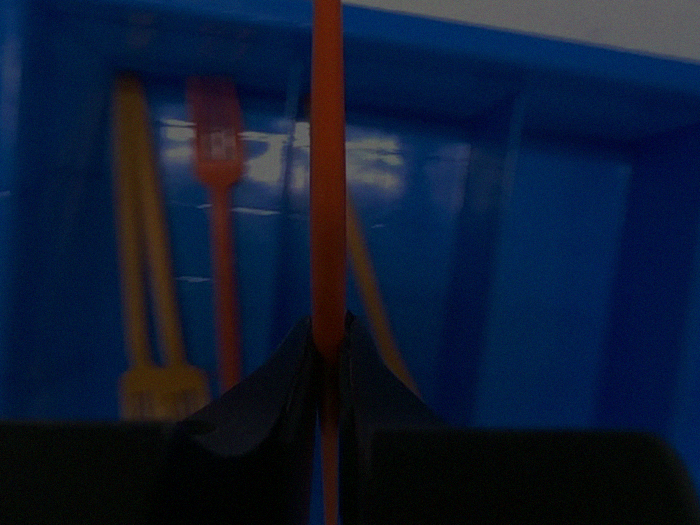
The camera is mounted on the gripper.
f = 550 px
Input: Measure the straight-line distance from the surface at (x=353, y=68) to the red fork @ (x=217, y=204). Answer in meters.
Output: distance from the surface at (x=353, y=68) to the red fork @ (x=217, y=204) is roughly 0.087 m
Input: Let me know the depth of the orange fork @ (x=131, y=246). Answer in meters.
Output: From where the picture was taken, the orange fork @ (x=131, y=246) is about 0.240 m away.
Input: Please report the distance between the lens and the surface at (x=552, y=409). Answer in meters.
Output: As far as I can tell, the surface at (x=552, y=409) is 0.269 m from the camera.
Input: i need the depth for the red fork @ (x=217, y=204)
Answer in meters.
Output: From where the picture was taken, the red fork @ (x=217, y=204) is about 0.243 m away.
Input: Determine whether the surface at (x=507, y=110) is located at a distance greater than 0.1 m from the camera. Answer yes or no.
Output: Yes.
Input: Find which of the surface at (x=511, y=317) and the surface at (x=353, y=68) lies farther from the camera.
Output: Between the surface at (x=511, y=317) and the surface at (x=353, y=68), the greater distance from the camera belongs to the surface at (x=511, y=317).
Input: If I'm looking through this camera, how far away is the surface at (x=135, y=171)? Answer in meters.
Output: The distance from the camera to the surface at (x=135, y=171) is 0.239 m.
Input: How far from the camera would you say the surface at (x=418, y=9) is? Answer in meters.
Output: Along the camera's viewing axis, the surface at (x=418, y=9) is 0.254 m out.
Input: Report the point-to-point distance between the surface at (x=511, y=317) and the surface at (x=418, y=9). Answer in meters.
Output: The direct distance between the surface at (x=511, y=317) and the surface at (x=418, y=9) works out to 0.153 m.
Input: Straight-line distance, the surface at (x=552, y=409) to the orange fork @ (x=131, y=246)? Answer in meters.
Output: Between the surface at (x=552, y=409) and the orange fork @ (x=131, y=246), the distance is 0.215 m.
